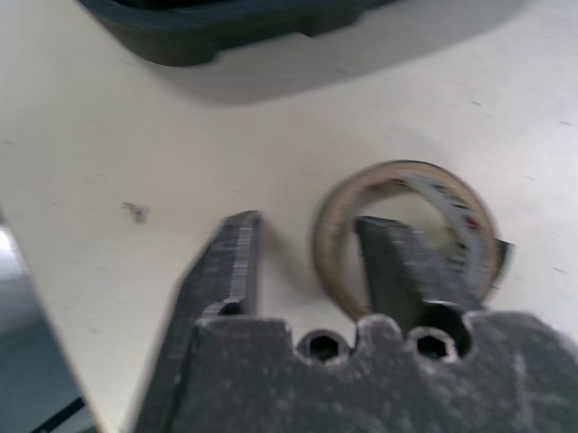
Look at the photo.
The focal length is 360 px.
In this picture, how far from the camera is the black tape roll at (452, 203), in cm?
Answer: approx. 10.5 centimeters
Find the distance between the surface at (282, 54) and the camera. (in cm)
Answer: approx. 10.9 centimeters
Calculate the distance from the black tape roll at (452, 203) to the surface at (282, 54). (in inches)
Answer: approx. 2.7 inches
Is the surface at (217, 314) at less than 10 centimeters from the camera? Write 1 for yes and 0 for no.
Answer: 1
